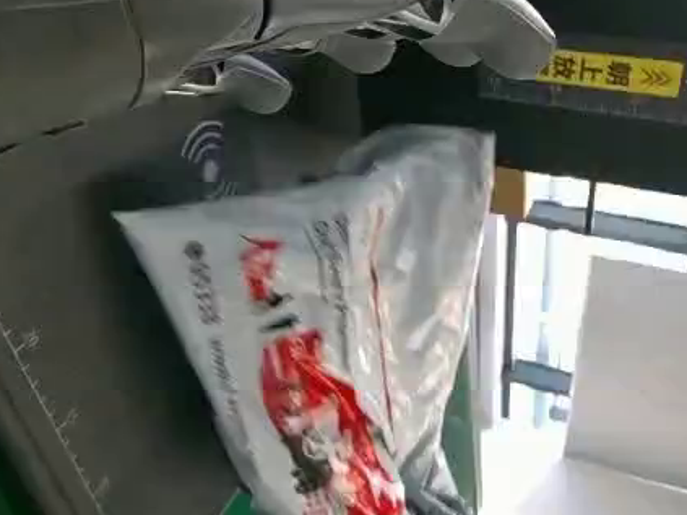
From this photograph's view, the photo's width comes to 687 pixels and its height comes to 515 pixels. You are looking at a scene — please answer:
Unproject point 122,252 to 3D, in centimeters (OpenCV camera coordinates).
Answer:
(-9.8, -0.2, 31.4)

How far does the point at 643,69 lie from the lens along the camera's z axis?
14.47 inches

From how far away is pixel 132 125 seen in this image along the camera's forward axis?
304 mm

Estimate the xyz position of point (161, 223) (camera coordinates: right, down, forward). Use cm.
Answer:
(-7.8, -1.5, 30.3)

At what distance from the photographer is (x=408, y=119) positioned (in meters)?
0.466

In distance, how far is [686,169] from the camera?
388 millimetres

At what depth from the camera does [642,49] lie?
36.3 centimetres

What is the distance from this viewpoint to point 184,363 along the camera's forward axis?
372 mm

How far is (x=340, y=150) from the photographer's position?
1.573 feet

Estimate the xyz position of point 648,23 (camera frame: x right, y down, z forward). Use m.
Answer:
(0.161, -0.123, 0.353)

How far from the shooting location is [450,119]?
1.476ft

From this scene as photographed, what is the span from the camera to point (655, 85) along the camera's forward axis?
37.0cm
